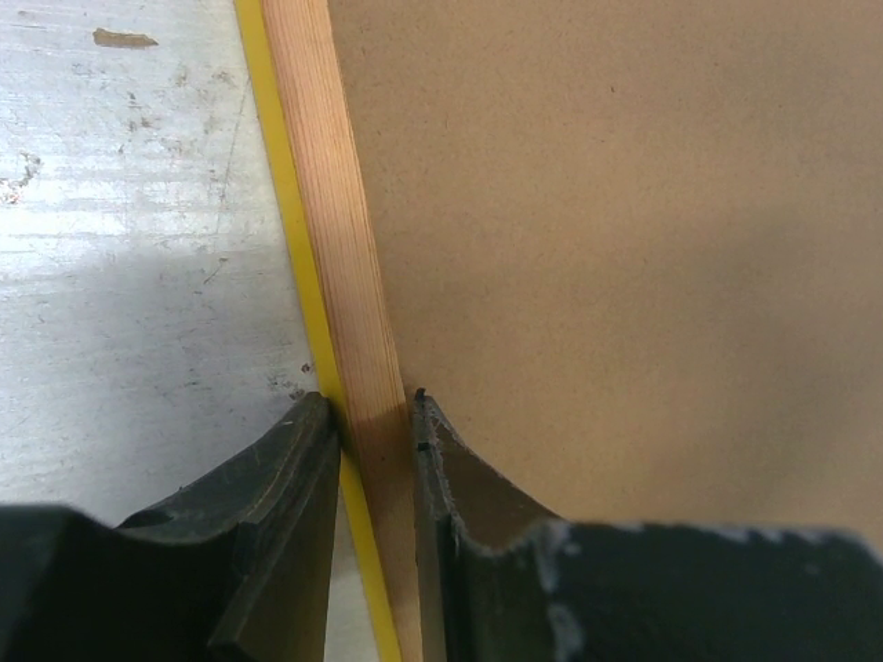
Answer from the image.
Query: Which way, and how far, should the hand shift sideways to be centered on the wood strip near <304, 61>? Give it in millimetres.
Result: left: 15 mm
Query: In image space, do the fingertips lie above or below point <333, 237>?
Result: below
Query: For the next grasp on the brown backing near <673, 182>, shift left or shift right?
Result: right
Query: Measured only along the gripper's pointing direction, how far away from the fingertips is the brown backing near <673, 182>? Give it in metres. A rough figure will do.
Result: 0.07 m
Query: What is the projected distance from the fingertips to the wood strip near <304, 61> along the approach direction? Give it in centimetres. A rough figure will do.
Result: 5 cm
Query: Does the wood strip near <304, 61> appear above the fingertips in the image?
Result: yes
